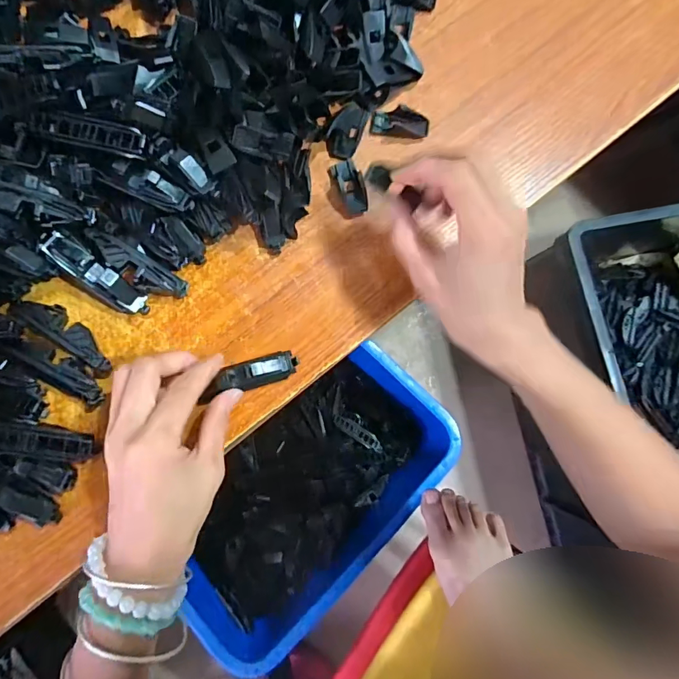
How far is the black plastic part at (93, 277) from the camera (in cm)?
30.3
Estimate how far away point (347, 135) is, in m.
0.321
